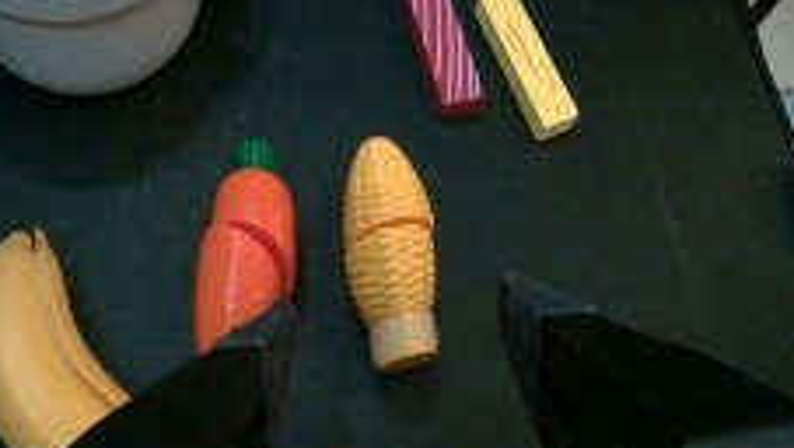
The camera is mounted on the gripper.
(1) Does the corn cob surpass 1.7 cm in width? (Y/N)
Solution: Y
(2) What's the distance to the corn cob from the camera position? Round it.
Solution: 22 cm
